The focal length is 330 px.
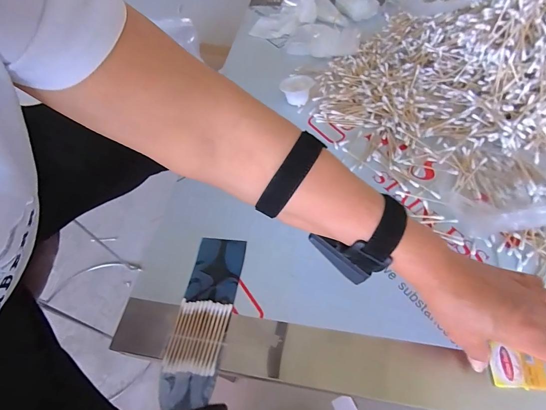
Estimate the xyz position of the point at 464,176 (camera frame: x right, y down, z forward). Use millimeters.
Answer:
(248, -37, 421)

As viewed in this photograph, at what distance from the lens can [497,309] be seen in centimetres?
25.6

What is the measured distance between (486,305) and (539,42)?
0.343 meters

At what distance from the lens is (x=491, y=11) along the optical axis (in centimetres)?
43.2

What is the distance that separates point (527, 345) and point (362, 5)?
2.083 ft

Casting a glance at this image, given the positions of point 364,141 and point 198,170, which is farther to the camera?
point 364,141

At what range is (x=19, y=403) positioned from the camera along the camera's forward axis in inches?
11.75

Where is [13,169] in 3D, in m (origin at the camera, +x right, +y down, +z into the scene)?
(-0.163, -0.022, 0.204)

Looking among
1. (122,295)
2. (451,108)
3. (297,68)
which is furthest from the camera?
(122,295)

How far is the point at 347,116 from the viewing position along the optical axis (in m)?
0.504

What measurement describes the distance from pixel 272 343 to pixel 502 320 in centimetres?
21.0

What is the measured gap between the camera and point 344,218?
0.851 feet

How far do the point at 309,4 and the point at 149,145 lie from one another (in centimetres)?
54.1

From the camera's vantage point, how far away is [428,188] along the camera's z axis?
42.5cm

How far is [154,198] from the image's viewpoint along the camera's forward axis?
0.998 m

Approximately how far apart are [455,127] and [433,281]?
0.293 m

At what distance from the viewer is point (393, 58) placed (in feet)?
1.846

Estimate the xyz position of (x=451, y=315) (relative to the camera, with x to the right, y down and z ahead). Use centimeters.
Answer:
(14.7, 9.1, 26.9)

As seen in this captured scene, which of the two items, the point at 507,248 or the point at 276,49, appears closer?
the point at 507,248

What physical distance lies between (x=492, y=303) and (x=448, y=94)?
13.91 inches

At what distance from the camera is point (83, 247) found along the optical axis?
0.931 metres

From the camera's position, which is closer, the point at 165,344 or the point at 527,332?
the point at 527,332

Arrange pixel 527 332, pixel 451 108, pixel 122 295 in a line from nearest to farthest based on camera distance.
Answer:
pixel 527 332, pixel 451 108, pixel 122 295
